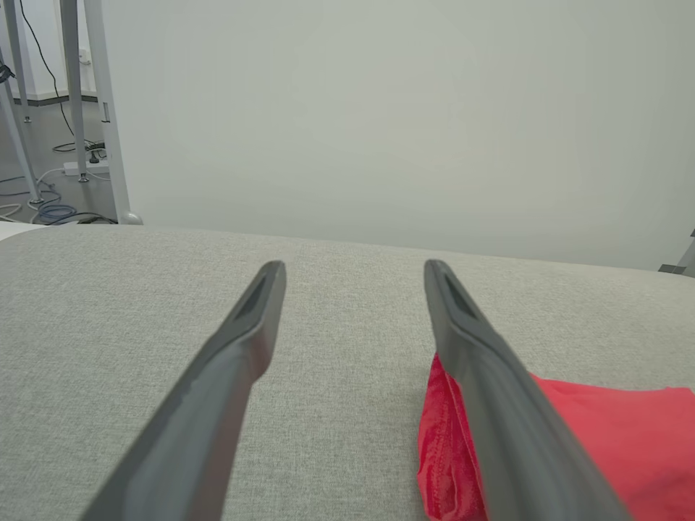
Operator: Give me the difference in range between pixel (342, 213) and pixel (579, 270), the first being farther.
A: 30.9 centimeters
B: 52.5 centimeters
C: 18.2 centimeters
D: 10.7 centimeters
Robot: C: 18.2 centimeters
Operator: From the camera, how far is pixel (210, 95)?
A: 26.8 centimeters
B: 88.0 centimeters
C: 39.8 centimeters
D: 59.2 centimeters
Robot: D: 59.2 centimeters
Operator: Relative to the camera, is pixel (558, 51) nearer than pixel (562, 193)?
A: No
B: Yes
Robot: B: Yes
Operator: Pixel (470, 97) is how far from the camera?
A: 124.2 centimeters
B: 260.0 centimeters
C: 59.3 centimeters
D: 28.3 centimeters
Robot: C: 59.3 centimeters
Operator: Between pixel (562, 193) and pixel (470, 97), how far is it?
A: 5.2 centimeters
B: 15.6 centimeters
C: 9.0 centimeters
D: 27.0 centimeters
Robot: D: 27.0 centimeters
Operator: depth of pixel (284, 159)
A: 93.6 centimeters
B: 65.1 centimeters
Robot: B: 65.1 centimeters
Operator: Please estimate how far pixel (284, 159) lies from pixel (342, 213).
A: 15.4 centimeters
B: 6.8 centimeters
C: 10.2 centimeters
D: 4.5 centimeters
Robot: A: 15.4 centimeters
